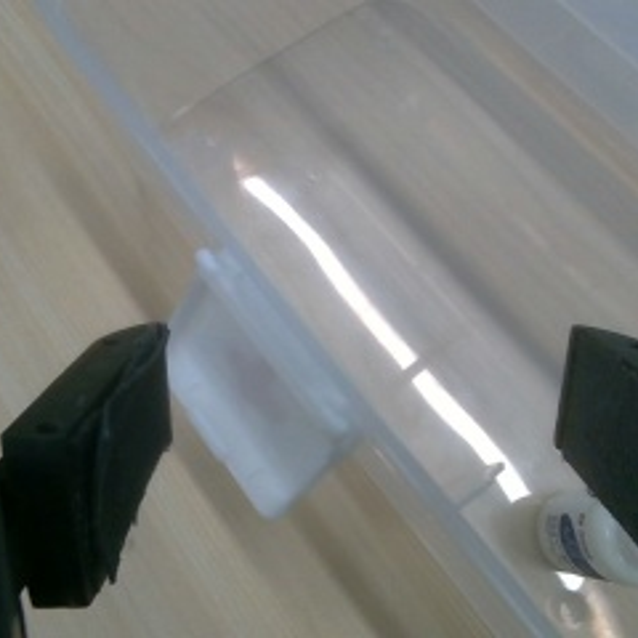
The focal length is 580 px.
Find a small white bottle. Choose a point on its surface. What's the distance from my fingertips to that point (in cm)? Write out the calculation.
Where the fingertips would meet: pixel (355, 352), depth ≈ 11.2 cm
Small white bottle: pixel (586, 543), depth ≈ 18.4 cm
Ahead = object depth - fingertip depth = 18.4 - 11.2 = 7.2 cm
Right of the fingertips ≈ 8.0 cm
Down from the fingertips ≈ 6.6 cm
Straight-line distance = √(ahead² + right² + down²) = √(7.2² + 8.0² + 6.6²) = 12.6 cm
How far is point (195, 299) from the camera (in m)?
0.177
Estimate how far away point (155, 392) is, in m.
0.092
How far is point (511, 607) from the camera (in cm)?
21.7
